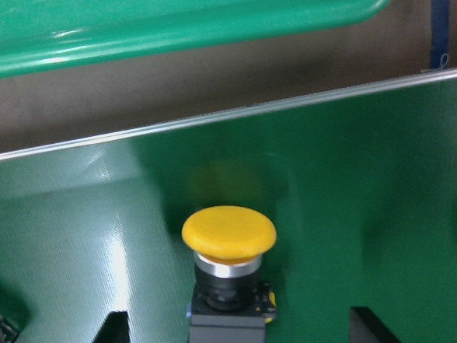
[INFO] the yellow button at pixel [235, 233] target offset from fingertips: Left: 0.1 centimeters, up: 3.9 centimeters and back: 0.6 centimeters.
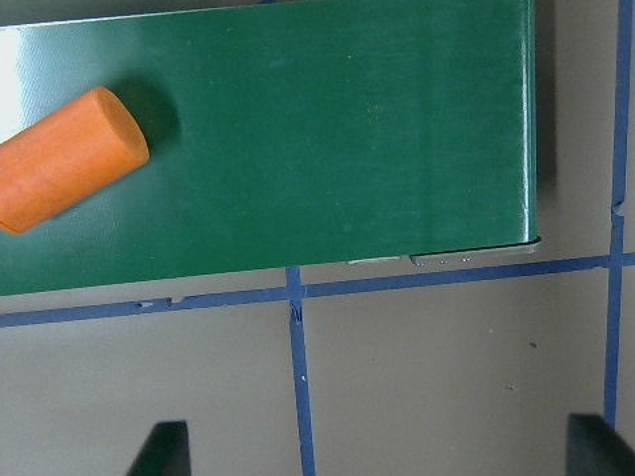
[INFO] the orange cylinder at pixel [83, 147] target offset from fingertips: Left: 14.1 centimeters, up: 7.1 centimeters and forward: 17.3 centimeters.
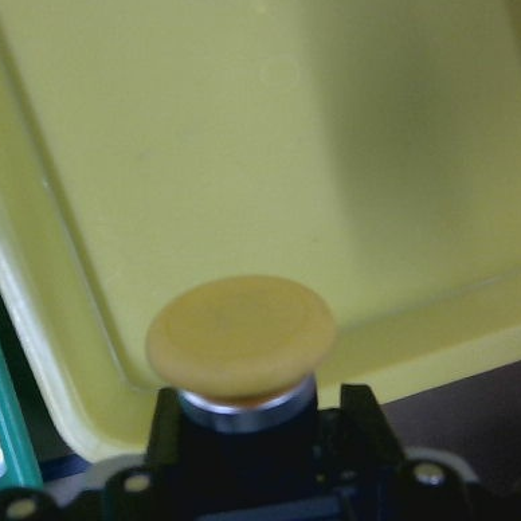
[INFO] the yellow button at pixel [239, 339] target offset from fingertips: Left: 0.7 centimeters, up: 3.0 centimeters and back: 2.2 centimeters.
